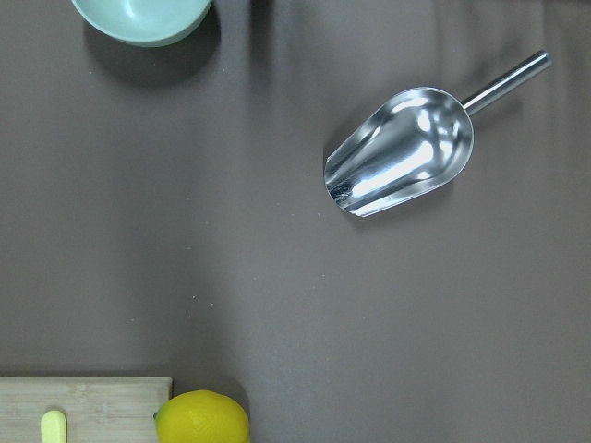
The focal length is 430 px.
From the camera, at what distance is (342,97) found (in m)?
0.442

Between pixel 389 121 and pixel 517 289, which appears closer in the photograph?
pixel 389 121

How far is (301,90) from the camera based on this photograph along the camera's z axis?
0.439m

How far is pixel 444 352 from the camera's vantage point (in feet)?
1.461

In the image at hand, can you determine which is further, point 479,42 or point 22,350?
point 479,42

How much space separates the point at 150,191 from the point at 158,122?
0.231 feet

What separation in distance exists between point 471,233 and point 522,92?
6.30 inches

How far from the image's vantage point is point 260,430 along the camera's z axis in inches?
17.09

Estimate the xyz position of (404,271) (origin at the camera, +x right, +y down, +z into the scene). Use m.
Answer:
(0.112, 0.054, 0.444)

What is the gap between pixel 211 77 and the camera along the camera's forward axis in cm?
43.4

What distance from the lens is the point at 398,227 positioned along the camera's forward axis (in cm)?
44.3

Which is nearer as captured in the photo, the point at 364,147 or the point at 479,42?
the point at 364,147

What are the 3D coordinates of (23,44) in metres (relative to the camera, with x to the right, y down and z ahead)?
(-0.272, -0.175, 0.423)

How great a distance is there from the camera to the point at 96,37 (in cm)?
42.8

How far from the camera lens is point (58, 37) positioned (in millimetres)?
425

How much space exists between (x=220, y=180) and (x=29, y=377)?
0.271 m

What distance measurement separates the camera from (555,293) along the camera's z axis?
0.452m

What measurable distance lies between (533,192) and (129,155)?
0.420 meters

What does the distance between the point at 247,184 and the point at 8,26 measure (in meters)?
0.285

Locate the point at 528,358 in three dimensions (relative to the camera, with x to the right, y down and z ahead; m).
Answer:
(0.245, 0.146, 0.450)

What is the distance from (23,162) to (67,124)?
0.058m
